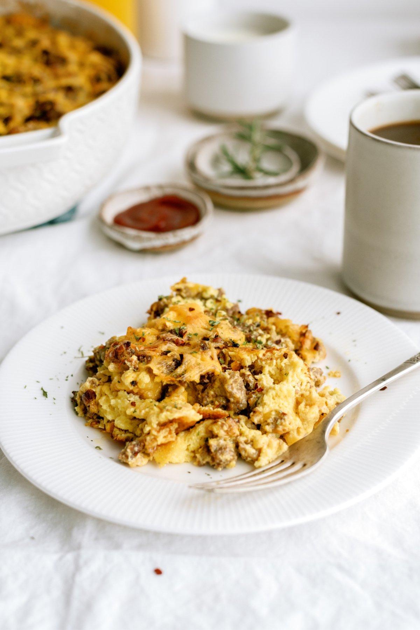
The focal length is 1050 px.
[request] Which sits in front relative to the camera, the small ketchup dish at (155, 217) or the fork tines?
[reply] fork tines
[request] Tell me the distance from the viewpoint to the white ceramic cup at (238, 63). Answer in inches.
[reply] 32.9
[request] Can you tell me whether pixel (330, 32) or the small stacked dish at (264, 179) is closer to the camera?
[reply] small stacked dish at (264, 179)
[request] From this vantage point, how far off is the rosemary sprig? Answer in inches.
[reply] 31.0
[request] How much distance separates the camera from the breakfast casserole serving at (207, 382)? Answer in inches.
[reply] 22.4
[request] If I'm looking through this camera, how far away is pixel (149, 221)? Answer in inches.
[reply] 28.9
[request] depth from camera for pixel (260, 424)
Answer in inches.
[reply] 22.0
